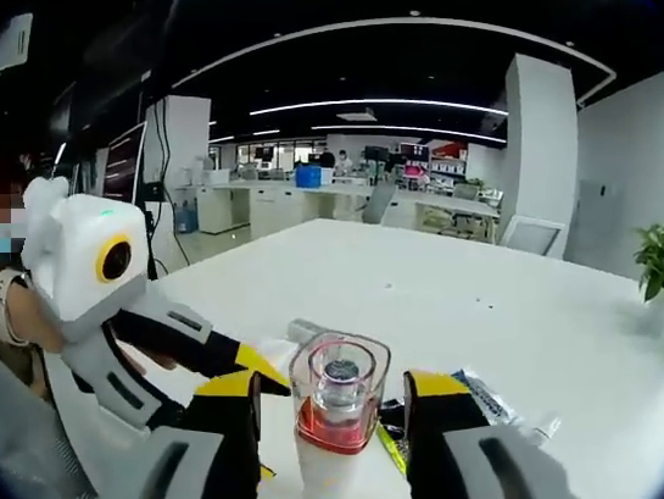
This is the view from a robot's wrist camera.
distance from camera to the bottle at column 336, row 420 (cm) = 9
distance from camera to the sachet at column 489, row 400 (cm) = 22
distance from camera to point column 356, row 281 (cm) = 56
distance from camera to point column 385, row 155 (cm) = 489
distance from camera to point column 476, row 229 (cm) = 342
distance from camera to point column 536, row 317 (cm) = 39
